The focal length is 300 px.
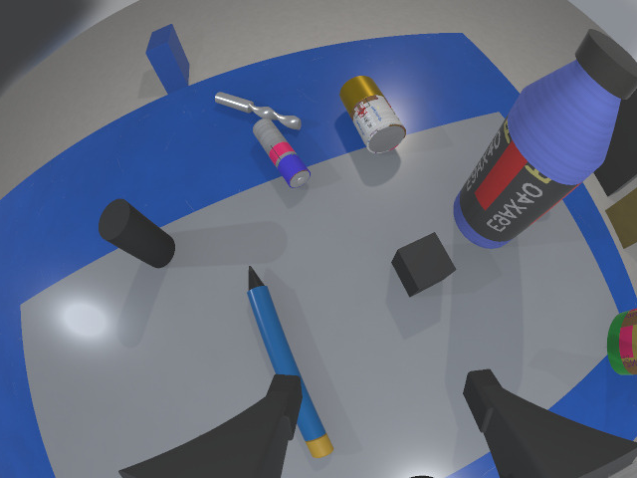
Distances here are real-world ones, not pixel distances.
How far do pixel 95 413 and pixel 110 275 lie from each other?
0.387 ft

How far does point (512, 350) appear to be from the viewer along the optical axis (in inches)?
6.48

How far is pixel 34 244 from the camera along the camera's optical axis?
9.26 inches

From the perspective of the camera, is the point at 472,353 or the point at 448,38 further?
the point at 448,38

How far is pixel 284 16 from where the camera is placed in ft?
6.215

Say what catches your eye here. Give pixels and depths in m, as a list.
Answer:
- battery [281, 153]: 0.213 m
- marker [286, 363]: 0.165 m
- cube [422, 264]: 0.166 m
- bottle [547, 142]: 0.096 m
- cylinder [135, 234]: 0.166 m

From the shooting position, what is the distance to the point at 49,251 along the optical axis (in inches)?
9.02

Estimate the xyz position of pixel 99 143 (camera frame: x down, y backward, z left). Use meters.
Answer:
(-0.108, -0.273, 0.258)

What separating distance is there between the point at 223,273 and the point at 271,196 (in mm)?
66

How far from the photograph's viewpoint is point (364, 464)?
149mm

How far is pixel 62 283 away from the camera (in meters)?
0.212

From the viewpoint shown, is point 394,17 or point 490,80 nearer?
point 490,80

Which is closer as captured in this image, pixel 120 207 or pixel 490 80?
pixel 120 207

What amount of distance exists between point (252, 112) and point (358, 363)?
0.230 metres

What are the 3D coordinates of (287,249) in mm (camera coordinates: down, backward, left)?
(7, -205, 22)

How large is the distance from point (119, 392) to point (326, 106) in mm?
297

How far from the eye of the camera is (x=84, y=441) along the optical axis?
0.523 ft

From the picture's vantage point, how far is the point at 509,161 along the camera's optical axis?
12.4 centimetres
